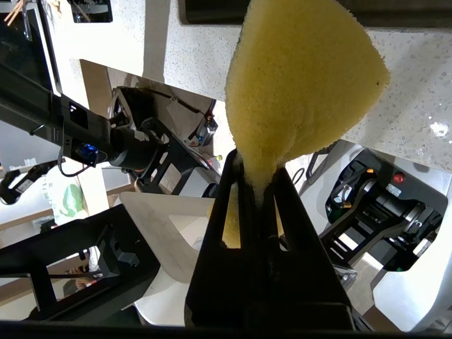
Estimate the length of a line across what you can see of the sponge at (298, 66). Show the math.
Real span ≈ 5.2 cm
Opposite edges: (229, 125), (355, 18)
Span in the image = √((355 - 229)² + (125 - 18)²) = 165 px
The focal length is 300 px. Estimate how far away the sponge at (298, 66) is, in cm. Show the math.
Depth = focal length · real span / span in the image = 300 · 5.2 / 165 = 9.5 cm
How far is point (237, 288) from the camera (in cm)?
7.0
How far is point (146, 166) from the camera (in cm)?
63.3
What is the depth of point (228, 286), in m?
0.071
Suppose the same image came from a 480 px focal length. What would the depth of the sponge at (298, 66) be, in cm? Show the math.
Depth = focal length · real span / span in the image = 480 · 5.2 / 165 = 15.1 cm
